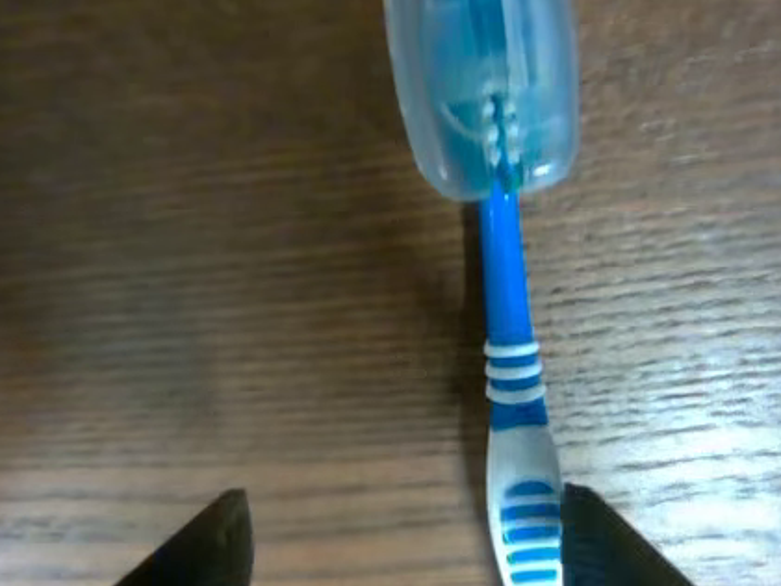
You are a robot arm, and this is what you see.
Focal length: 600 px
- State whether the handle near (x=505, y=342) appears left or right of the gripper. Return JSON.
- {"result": "right"}
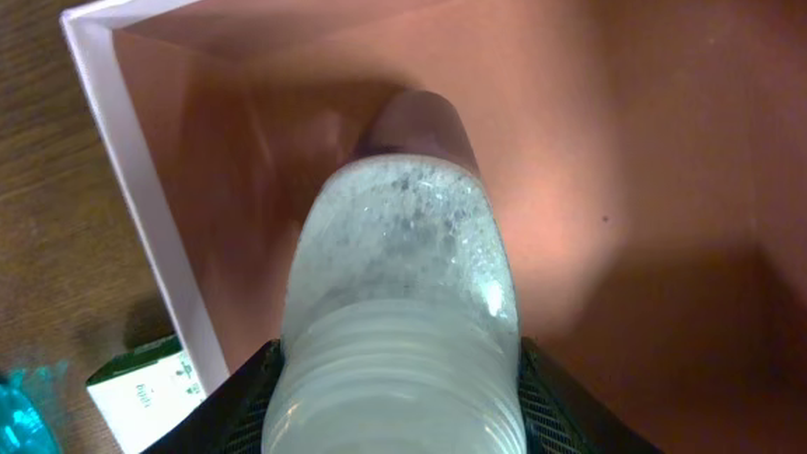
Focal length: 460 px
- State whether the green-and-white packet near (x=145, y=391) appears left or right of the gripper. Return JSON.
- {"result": "left"}
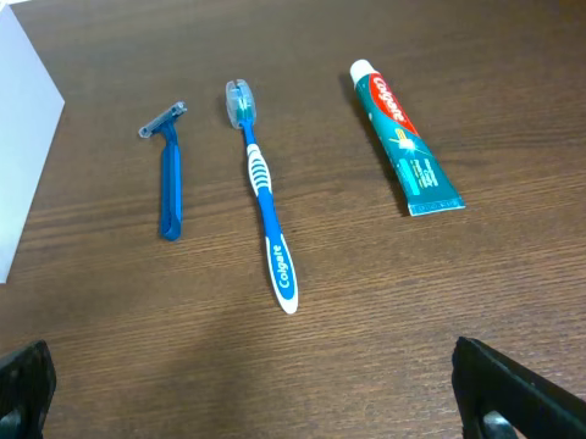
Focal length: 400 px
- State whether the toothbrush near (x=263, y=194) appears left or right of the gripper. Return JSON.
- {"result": "right"}
